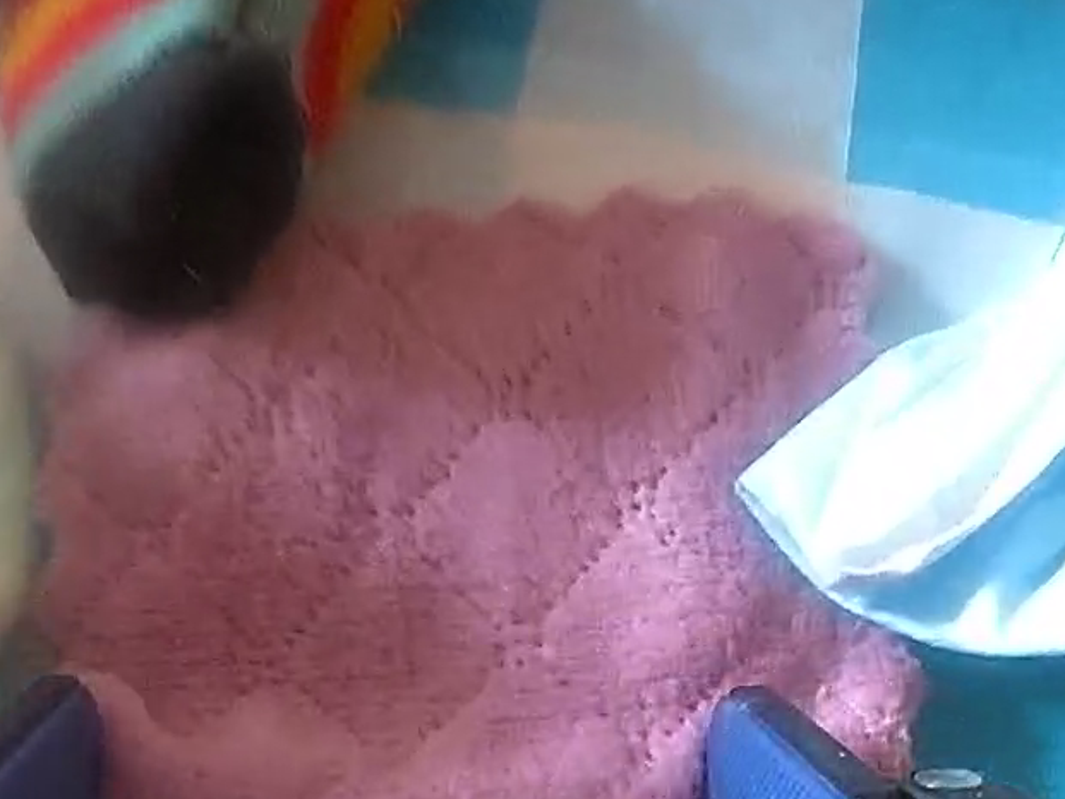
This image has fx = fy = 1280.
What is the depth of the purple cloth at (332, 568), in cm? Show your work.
Real size ≈ 9.9 cm
Endpoints: (42, 585), (766, 543)
Size in pixels = √((766 - 42)² + (585 - 543)²) = 725 px
Depth = focal length · real size / size in pixels = 1280 · 9.9 / 725 = 17.5 cm
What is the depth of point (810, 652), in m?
0.158
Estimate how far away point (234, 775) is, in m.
0.145
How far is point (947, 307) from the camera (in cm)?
18.3
